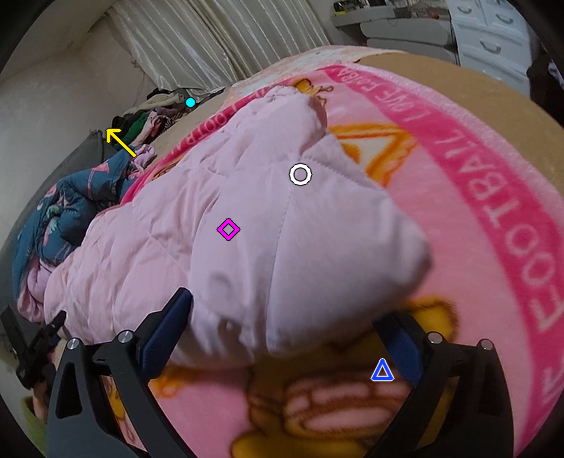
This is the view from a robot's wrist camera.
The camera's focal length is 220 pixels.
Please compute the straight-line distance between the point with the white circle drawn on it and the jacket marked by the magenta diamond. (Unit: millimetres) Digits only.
42
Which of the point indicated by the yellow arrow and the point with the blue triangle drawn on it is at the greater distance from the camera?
point indicated by the yellow arrow
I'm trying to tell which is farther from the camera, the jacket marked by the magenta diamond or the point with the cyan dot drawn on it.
point with the cyan dot drawn on it
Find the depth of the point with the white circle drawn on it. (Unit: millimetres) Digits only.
94
